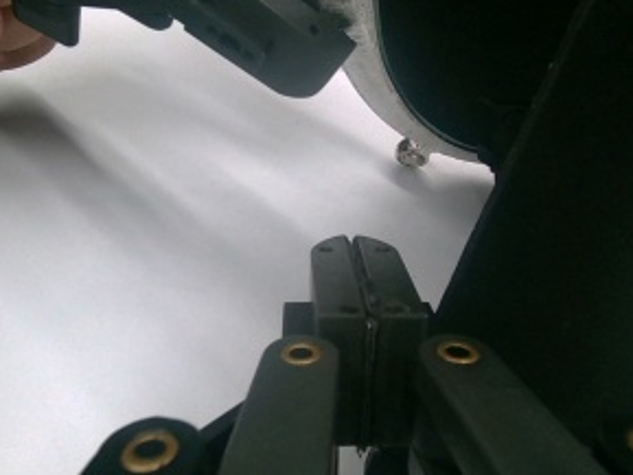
Q: Are the camera and the point at 250,174 less than 260 millimetres apart? True or false?
A: true
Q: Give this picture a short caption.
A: Closed gripper over a white surface
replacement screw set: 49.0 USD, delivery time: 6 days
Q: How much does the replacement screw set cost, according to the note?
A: The replacement screw set costs 49.0 USD.
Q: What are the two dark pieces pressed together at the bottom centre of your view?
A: They are the closed jaws of your gripper.
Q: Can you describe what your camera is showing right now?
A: A dark gripper with its two jaws closed together points out over a plain white surface. Above it are another dark mechanical part and a round, dark object with a pale rim, and a large black shape fills the right side. Part of what looks like a hand shows in the top left corner.
